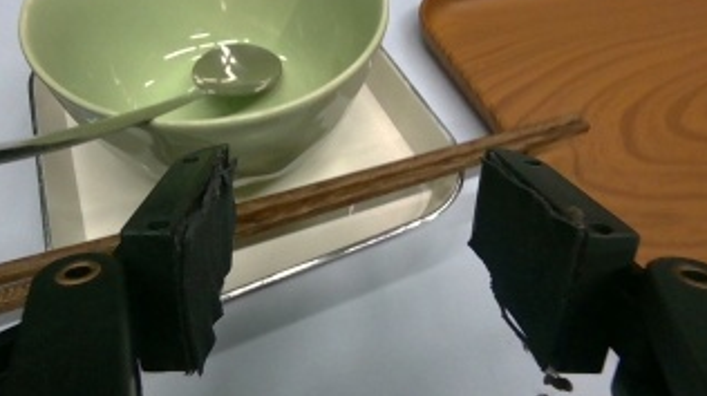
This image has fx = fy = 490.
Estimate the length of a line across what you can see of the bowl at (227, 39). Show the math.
True size ≈ 11.2 cm
Opposite edges: (23, 11), (369, 59)
Size in the image = √((369 - 23)² + (59 - 11)²) = 349 px
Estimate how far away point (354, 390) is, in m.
0.152
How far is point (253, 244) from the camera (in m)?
0.179
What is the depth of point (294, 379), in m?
0.153
